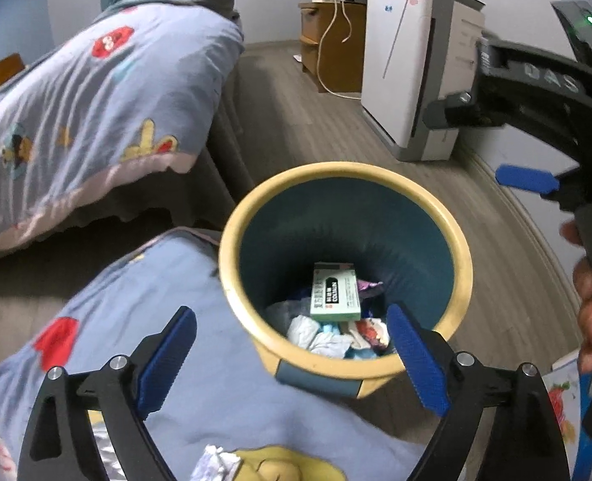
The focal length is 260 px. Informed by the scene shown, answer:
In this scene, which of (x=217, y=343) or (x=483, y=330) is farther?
(x=483, y=330)

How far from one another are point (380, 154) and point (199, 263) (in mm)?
735

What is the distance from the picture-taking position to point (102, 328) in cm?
21.8

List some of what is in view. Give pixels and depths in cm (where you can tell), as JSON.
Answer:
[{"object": "crumpled white tissue", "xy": [318, 336], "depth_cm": 34.0}, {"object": "blue cartoon-print blanket", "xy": [119, 313], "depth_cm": 23.0}, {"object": "green-and-white medicine box", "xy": [333, 294], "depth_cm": 38.8}, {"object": "strawberry-print package", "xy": [561, 401]}, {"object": "bed", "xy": [75, 99]}, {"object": "white air purifier", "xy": [414, 70], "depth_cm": 54.6}]

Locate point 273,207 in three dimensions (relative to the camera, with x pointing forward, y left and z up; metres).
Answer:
(0.313, 0.027, 0.040)

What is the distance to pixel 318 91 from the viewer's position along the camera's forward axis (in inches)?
46.84

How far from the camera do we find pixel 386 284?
41.9cm

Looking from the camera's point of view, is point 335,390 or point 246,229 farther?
point 246,229

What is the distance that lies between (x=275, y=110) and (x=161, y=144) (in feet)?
3.12

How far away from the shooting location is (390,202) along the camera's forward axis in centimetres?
32.8

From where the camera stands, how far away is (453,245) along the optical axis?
249mm

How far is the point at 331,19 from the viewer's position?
85.6cm

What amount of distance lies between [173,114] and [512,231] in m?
0.88

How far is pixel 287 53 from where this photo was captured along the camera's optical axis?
1919 millimetres

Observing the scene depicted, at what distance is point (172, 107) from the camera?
221 millimetres

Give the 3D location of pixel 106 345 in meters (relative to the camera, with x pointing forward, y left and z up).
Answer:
(0.208, 0.206, -0.115)

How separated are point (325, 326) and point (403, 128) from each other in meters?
0.66

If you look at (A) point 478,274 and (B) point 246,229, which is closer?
(B) point 246,229
